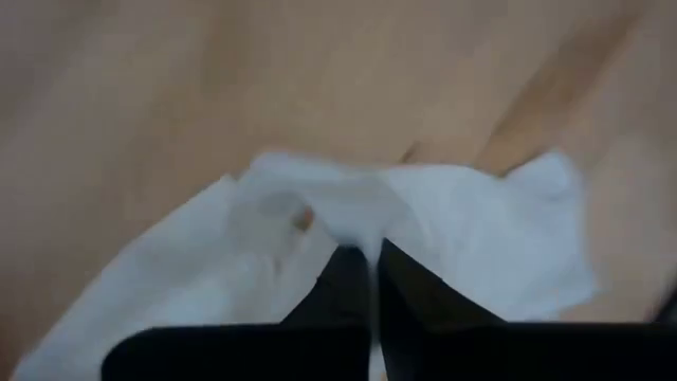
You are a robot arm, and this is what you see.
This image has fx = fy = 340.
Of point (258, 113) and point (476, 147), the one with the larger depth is point (476, 147).
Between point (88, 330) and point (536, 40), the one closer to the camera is point (88, 330).
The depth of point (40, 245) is 173 millimeters.
